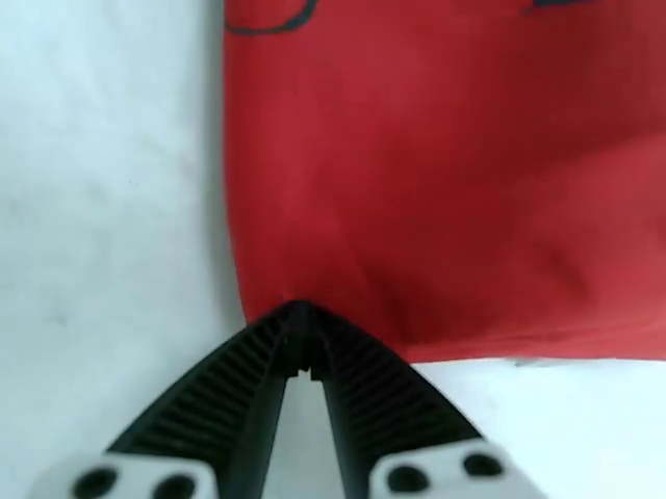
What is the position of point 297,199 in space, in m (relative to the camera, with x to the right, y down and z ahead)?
(-0.010, -0.015, 0.137)

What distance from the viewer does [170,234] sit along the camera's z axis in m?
0.14

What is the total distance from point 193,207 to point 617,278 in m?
0.12

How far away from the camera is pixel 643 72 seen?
131 mm

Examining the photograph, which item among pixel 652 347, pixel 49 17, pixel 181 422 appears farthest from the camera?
pixel 652 347

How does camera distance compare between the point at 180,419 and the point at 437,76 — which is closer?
the point at 180,419

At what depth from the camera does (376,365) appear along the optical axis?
0.10 metres

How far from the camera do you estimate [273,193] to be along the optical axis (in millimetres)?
135

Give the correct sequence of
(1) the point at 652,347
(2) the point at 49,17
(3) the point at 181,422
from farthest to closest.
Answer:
(1) the point at 652,347 → (2) the point at 49,17 → (3) the point at 181,422

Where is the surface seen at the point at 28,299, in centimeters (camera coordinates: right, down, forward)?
(-8.7, 1.4, 13.4)

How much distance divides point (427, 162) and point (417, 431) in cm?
8.1

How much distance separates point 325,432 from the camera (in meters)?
0.15

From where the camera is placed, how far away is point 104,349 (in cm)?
14.0

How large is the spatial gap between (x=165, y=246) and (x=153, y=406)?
0.06 meters

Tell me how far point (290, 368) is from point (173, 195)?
0.197 ft

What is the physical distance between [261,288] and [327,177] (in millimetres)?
38

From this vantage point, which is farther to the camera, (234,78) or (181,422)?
(234,78)

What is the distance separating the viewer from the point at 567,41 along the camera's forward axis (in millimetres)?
135

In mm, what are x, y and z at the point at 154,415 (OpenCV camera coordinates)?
(-33, 31, 87)

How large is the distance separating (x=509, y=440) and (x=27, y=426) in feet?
0.51

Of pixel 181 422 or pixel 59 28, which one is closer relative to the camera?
pixel 181 422

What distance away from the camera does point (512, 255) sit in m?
0.14

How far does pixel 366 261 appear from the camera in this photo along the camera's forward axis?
0.14 meters
